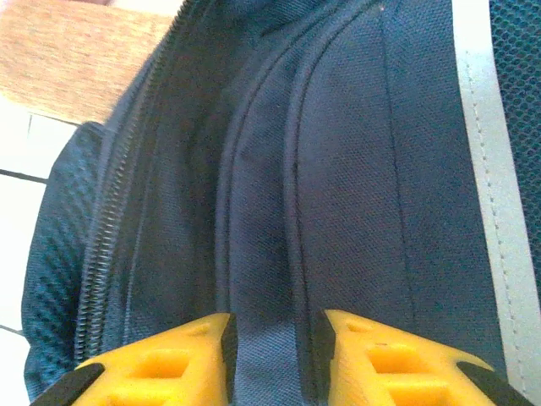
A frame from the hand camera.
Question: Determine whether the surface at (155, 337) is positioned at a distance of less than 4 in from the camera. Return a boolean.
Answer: true

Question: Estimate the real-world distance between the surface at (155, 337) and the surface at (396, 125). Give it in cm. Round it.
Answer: 9 cm

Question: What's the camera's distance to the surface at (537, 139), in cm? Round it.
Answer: 9 cm

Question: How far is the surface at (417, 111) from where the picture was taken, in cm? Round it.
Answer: 10 cm

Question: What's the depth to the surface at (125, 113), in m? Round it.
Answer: 0.09 m

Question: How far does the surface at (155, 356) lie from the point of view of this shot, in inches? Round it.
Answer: 3 in

